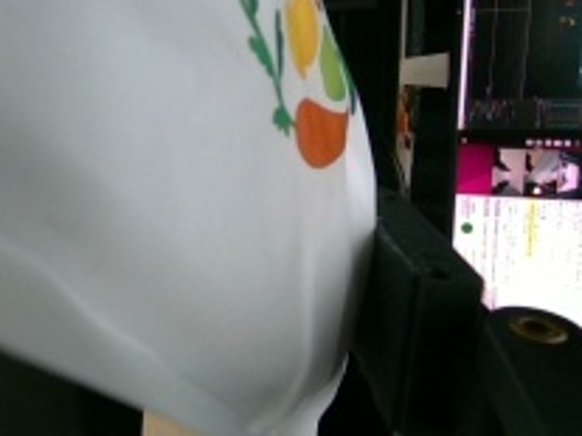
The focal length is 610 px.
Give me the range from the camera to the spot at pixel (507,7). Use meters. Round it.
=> I'd estimate 2.11m.
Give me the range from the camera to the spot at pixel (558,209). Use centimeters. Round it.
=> Roughly 219cm from the viewpoint.
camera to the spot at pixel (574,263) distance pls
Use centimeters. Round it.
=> That's 223cm.
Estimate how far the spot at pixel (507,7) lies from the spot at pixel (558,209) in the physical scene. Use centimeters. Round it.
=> Roughly 69cm in a straight line.
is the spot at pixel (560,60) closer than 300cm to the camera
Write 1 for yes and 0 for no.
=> 1
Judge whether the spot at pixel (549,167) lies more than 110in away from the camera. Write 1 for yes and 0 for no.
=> 0
